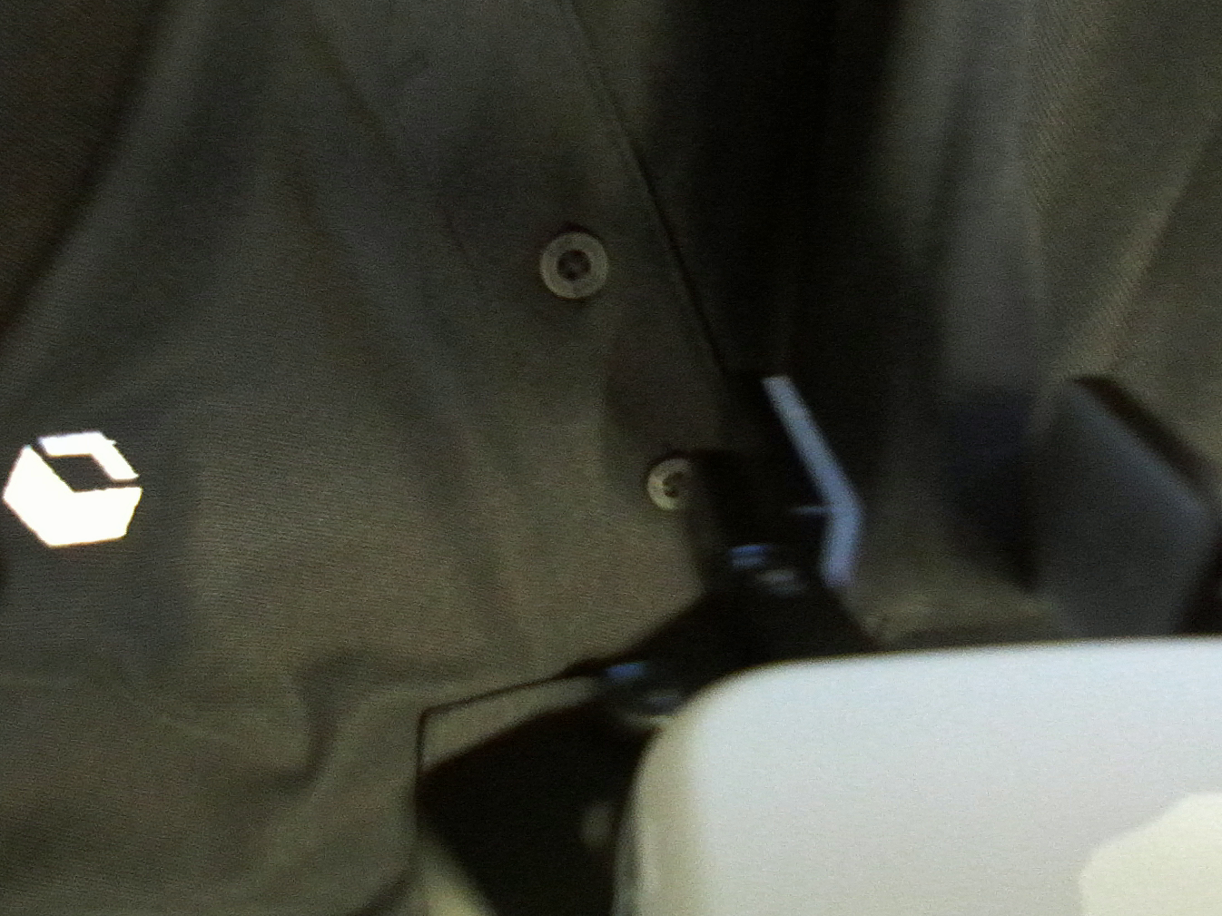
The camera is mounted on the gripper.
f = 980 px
- Let's figure out how wide one of the placket buttons is.
(A) 1.2 cm (B) 2.6 cm
- A
- The placket buttons are how far from the camera?
(A) 32.0 cm (B) 17.1 cm
- B
